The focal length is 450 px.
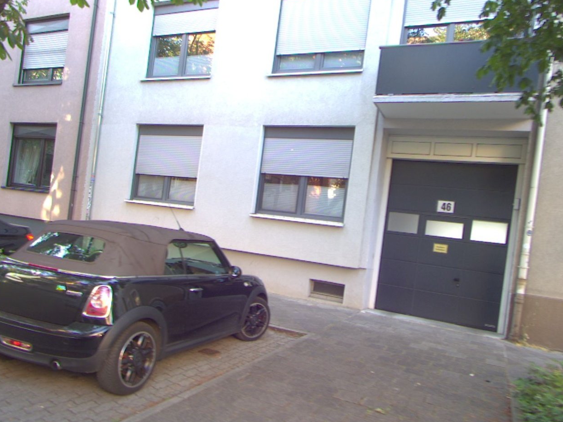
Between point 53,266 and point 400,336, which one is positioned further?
point 400,336

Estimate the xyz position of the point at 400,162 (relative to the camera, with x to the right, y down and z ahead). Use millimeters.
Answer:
(2446, -952, 9229)

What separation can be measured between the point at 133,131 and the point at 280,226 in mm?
4861

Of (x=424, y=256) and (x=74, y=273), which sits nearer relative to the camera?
(x=74, y=273)

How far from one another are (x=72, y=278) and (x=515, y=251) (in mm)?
7247

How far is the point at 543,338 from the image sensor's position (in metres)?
7.19

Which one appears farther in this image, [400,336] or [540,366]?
[400,336]

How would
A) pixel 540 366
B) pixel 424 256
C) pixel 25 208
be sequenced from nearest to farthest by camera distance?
pixel 540 366
pixel 424 256
pixel 25 208

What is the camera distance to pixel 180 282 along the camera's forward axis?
4496mm

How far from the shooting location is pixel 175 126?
11.1m

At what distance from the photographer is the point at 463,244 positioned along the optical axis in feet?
28.0

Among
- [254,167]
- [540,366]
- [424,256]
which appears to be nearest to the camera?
[540,366]

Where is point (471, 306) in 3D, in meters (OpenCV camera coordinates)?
(3.62, 1.76, 8.35)

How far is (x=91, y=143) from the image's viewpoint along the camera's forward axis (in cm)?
1223

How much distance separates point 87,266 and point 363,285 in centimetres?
600

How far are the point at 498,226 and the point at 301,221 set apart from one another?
377 centimetres

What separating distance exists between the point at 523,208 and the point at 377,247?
2770mm

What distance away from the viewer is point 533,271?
742cm

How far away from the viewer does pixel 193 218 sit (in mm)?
10542

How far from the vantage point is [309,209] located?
31.2 ft

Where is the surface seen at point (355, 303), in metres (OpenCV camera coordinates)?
(1.48, 1.78, 8.78)

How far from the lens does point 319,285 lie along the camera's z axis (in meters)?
9.28

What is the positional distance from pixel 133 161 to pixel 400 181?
6733 millimetres
